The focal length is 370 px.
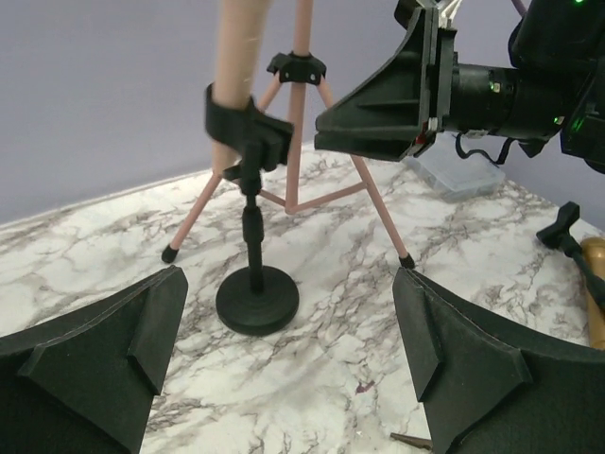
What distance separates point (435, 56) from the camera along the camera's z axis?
0.276 metres

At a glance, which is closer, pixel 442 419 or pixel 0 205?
pixel 442 419

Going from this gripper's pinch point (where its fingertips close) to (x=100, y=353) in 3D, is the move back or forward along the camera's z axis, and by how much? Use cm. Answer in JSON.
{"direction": "back", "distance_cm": 6.1}

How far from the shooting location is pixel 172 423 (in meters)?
0.376

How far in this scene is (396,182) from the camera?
75.2 centimetres

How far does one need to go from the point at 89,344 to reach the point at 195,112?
25.38 inches

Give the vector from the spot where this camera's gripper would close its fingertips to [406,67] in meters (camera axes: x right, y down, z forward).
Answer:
(0.085, -0.145, 0.135)

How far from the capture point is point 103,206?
2.043 ft

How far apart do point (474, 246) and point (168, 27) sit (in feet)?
1.966

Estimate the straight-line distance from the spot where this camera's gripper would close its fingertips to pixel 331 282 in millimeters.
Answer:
395

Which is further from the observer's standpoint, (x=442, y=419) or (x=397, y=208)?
(x=397, y=208)

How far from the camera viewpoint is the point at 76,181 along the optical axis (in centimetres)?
61.2

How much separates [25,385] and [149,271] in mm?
491

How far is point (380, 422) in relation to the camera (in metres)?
0.395

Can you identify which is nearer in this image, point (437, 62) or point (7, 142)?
point (437, 62)

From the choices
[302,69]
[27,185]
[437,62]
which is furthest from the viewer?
[27,185]

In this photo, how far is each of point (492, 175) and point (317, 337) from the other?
1.649 feet

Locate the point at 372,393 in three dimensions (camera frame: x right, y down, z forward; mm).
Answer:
(76, 184, 418)

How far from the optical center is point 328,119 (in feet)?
0.952

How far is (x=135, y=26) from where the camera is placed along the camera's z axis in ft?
1.748

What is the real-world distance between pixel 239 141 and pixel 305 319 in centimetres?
25.7

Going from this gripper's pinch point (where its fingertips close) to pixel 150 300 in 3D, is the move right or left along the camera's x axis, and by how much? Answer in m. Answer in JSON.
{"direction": "left", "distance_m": 0.042}

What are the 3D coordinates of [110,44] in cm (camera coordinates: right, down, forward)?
(-28.1, -26.9, 52.7)

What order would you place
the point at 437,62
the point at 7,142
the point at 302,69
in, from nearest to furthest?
1. the point at 437,62
2. the point at 302,69
3. the point at 7,142

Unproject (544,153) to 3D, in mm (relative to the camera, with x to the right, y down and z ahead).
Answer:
(490, -160, 753)

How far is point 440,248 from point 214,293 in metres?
0.367

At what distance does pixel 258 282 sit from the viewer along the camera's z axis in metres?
0.464
